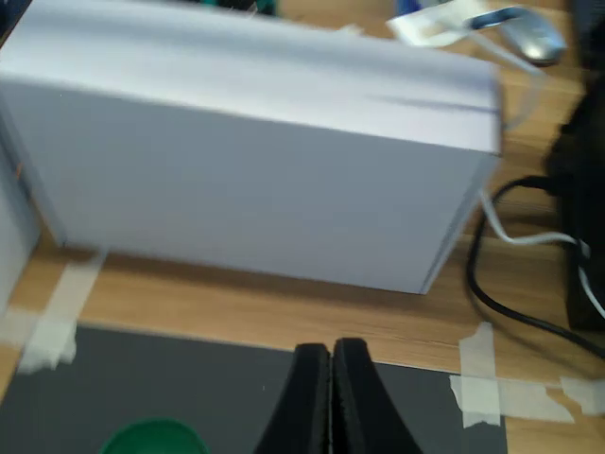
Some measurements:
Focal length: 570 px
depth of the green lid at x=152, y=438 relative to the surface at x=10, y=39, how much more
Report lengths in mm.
56 mm.
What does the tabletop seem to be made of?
Wood
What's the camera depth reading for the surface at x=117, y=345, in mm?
462 mm.
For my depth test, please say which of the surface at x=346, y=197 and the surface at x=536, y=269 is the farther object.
The surface at x=536, y=269.
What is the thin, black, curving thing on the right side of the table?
A cable
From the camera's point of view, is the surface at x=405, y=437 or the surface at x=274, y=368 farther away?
The surface at x=274, y=368.
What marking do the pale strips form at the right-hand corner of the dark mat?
A cross shape
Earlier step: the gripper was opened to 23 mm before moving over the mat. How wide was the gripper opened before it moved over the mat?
23 mm
